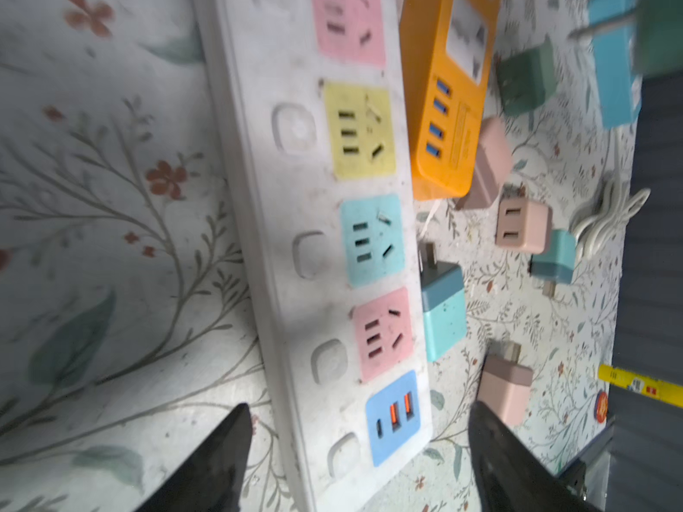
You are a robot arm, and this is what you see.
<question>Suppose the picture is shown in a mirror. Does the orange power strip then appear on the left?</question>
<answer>yes</answer>
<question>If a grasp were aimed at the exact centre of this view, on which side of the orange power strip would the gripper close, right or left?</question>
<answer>left</answer>
